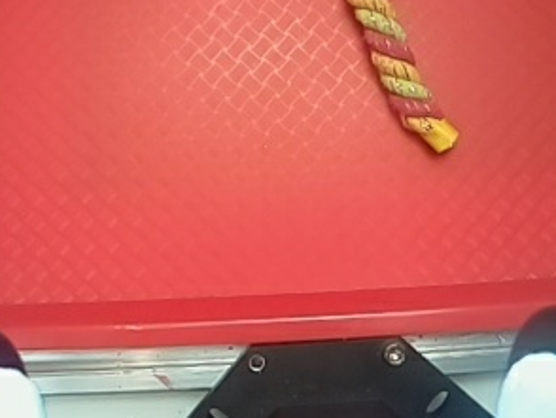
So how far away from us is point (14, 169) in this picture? 28.4 centimeters
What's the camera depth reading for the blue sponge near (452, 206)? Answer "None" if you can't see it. None
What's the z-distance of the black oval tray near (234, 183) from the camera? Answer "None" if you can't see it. None
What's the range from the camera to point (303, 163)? 28.7 centimeters
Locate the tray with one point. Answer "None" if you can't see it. (50, 97)
